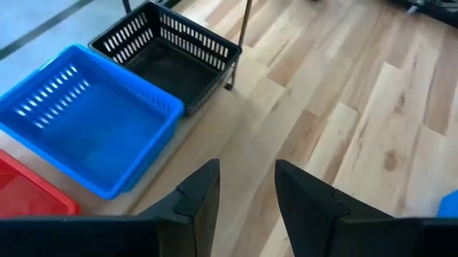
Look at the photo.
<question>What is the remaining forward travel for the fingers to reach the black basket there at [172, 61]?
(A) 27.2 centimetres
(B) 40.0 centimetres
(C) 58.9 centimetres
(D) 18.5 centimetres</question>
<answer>(A) 27.2 centimetres</answer>
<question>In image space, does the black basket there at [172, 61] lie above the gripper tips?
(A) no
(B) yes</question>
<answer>(B) yes</answer>
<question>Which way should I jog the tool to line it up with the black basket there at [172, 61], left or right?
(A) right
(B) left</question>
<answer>(B) left</answer>
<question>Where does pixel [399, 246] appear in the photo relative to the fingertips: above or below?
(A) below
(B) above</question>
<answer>(A) below</answer>
